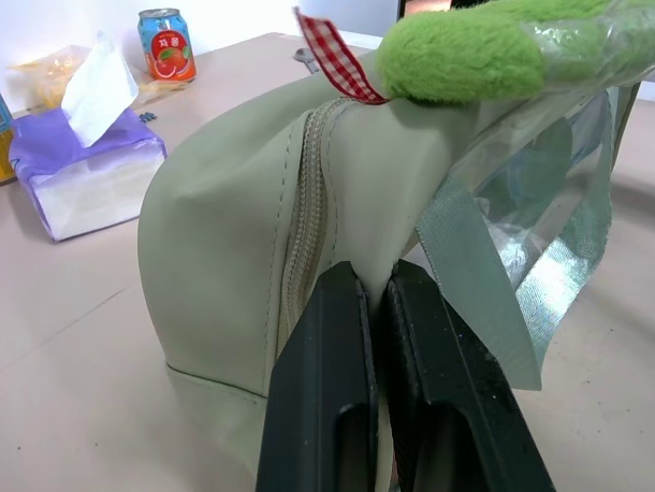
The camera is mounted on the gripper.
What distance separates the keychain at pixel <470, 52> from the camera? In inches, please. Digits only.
3.1
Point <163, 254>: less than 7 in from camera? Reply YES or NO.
YES
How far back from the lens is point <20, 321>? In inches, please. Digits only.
10.0
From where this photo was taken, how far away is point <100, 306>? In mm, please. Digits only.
263
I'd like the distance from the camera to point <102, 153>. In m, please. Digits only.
0.306
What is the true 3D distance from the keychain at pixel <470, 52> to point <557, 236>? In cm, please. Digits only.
13.5
